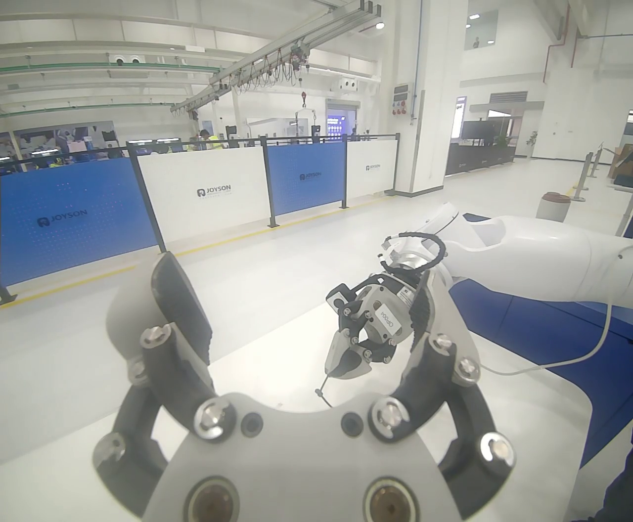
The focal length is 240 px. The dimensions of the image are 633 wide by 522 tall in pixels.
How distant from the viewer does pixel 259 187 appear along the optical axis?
3.173 metres

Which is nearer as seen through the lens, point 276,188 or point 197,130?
point 276,188

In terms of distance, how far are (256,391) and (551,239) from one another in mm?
536

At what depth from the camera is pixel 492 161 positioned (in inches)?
217.83

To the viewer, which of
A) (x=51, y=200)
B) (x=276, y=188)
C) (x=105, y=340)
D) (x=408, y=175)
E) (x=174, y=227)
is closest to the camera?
(x=105, y=340)

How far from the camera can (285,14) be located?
4.162m

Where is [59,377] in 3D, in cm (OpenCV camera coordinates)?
(-151.1, 71.3, 131.8)

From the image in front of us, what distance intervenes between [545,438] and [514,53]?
7.351m

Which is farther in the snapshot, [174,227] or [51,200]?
[174,227]

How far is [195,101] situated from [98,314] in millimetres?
5030

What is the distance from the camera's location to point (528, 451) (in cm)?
34.6

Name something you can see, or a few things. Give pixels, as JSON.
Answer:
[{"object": "zip tie", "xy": [319, 390]}]

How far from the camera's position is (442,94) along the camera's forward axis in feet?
12.410

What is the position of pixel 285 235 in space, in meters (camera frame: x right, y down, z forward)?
(-0.291, -0.342, 3.184)

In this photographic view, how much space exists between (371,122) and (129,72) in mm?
4847

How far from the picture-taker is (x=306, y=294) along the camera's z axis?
195.2cm

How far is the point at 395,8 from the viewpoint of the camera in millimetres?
3434

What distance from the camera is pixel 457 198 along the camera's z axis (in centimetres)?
402.3
